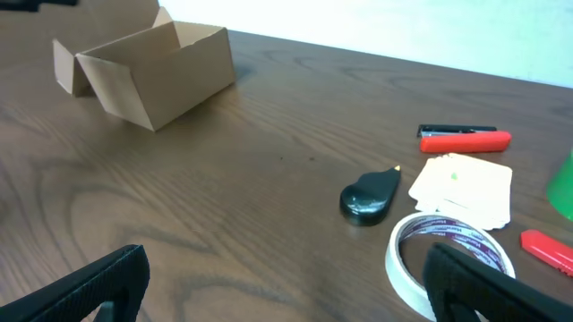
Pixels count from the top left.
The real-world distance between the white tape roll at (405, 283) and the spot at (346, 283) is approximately 4.6 centimeters.
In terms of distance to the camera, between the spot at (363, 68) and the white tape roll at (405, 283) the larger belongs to the spot at (363, 68).
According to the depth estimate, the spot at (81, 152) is 40.7 centimeters from the camera.
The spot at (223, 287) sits 24.5 centimeters from the camera.
